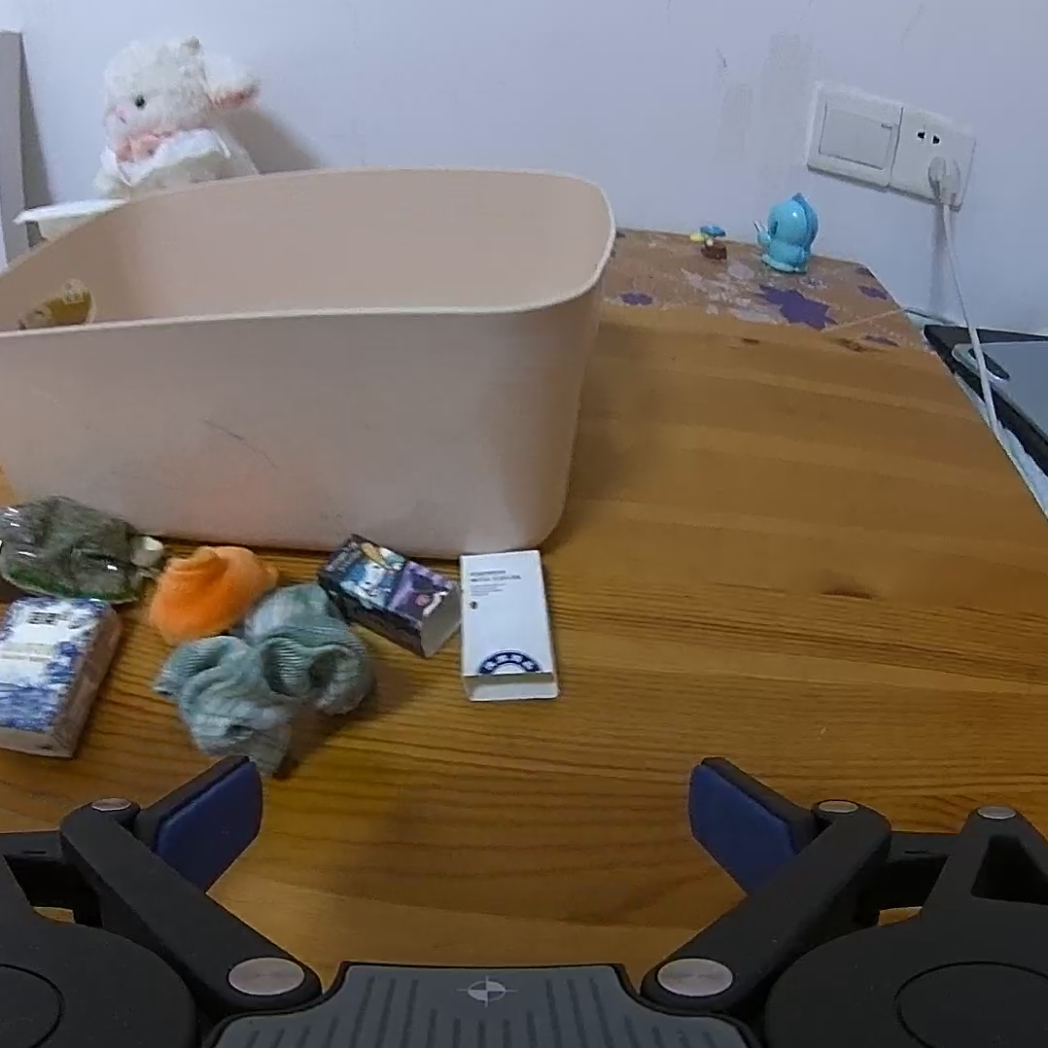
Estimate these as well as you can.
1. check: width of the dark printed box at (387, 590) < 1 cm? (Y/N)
N
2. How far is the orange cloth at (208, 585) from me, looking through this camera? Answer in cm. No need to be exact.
24
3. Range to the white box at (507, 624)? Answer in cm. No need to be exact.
26
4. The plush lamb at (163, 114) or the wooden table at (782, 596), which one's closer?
wooden table
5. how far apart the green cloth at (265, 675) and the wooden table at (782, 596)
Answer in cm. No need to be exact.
21
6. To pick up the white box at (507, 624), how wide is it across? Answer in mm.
32
